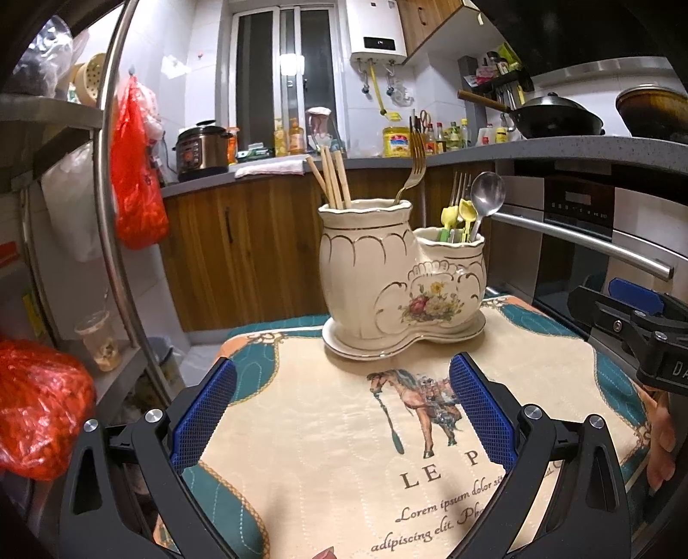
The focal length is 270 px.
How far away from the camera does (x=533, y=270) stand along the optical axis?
0.515 m

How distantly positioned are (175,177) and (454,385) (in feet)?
4.687

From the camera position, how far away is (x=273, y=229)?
41.09 inches

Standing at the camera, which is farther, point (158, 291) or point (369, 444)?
point (158, 291)

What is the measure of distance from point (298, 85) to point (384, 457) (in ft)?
6.430

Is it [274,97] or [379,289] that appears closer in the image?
[379,289]

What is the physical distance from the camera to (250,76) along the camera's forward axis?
131.7 centimetres

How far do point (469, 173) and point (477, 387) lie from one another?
0.808m

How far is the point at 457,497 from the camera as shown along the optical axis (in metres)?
0.114

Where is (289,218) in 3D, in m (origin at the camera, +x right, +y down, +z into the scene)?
(-0.223, -0.269, 1.038)

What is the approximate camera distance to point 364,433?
178 mm

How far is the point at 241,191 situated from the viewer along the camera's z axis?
96.5 centimetres

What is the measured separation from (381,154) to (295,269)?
34.05 inches

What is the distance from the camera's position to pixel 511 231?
574mm

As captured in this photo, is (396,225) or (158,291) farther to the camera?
(158,291)

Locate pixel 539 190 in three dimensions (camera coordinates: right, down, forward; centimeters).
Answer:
(43.5, -21.0, 45.0)

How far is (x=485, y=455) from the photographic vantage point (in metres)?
0.139

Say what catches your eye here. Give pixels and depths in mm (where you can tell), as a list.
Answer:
- fork (415, 161)
- cream two-pot ceramic utensil holder (400, 280): 217 mm
- horse-print mat (387, 447): 163 mm
- cluttered counter (358, 163): 977 mm
- steel spoon (486, 196): 244 mm
